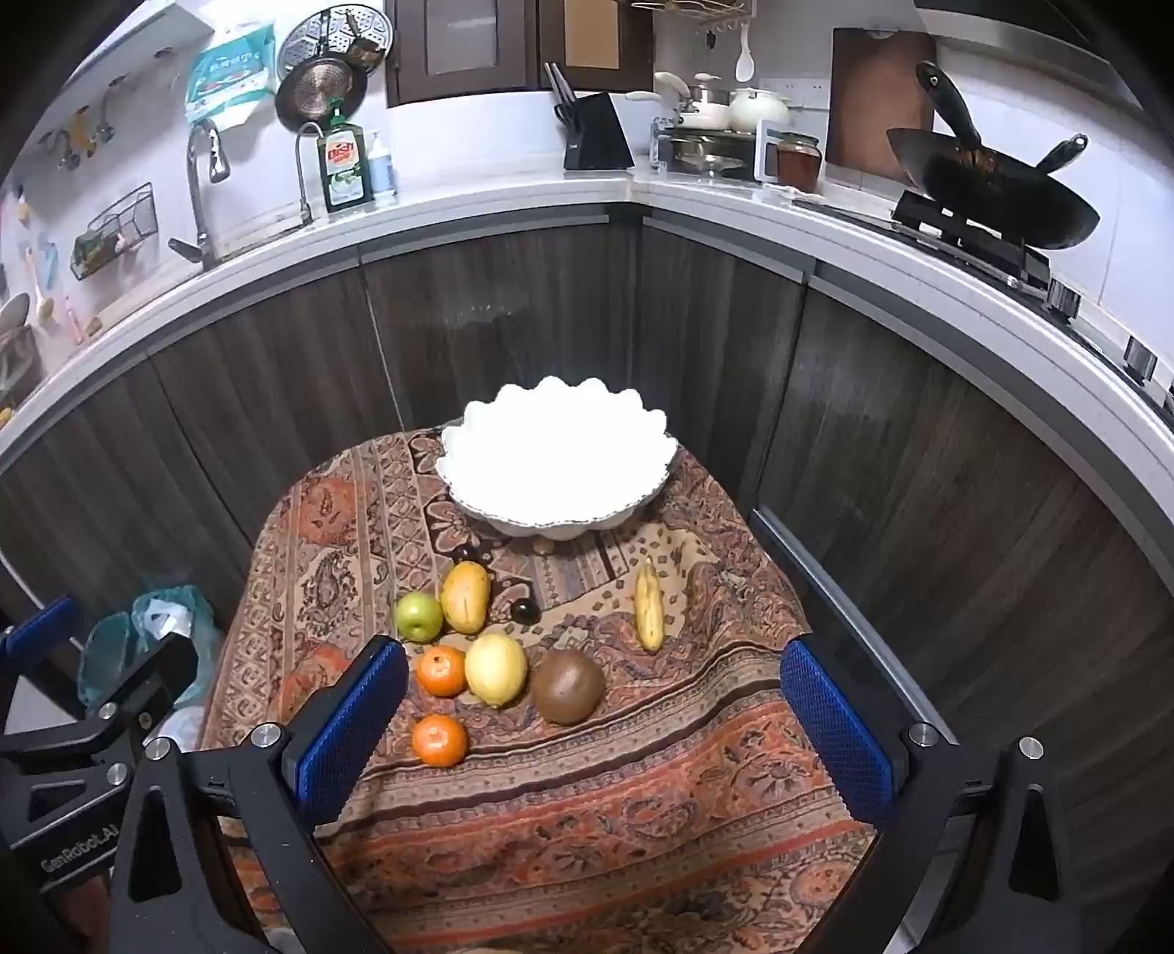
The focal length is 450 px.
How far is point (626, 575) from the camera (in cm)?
46.9
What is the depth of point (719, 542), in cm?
49.2
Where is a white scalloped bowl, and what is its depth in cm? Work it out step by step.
Position in the image: (596, 459)
Edges: (444, 452), (670, 464)
Size in the image = sqrt((670 - 444)^2 + (464 - 452)^2) = 226 px
Real size: about 27.1 cm
Depth = focal length * real size / size in the image = 450 * 27.1 / 226 = 54.0 cm
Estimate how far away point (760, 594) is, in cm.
43.1
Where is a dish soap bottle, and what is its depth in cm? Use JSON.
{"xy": [344, 170], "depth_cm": 68.8}
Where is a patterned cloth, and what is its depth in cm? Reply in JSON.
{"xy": [687, 820], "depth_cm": 28.1}
